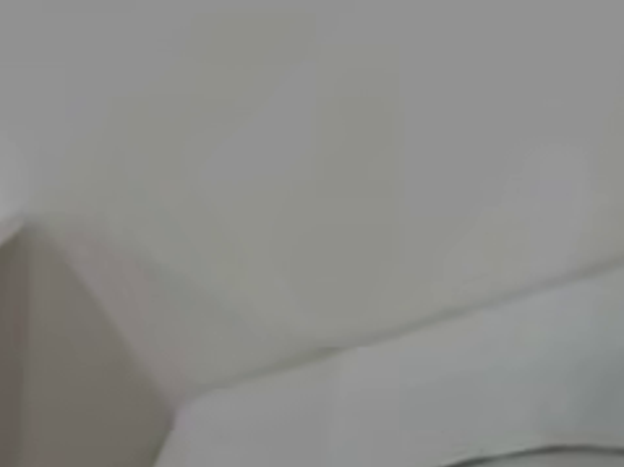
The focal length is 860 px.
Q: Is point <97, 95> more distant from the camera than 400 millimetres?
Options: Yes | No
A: Yes
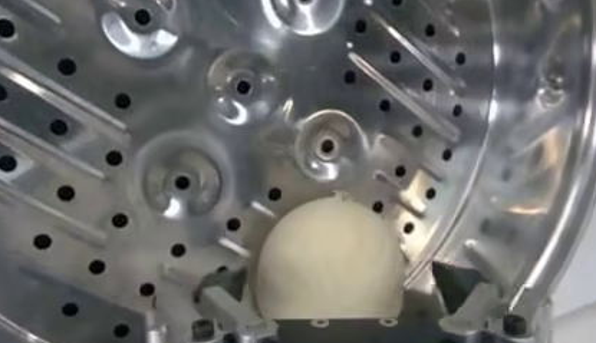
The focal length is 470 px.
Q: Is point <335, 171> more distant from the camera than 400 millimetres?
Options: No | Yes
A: No
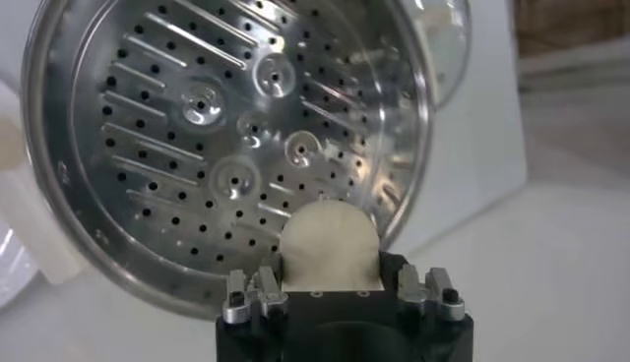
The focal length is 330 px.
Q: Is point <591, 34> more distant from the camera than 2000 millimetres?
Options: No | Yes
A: No
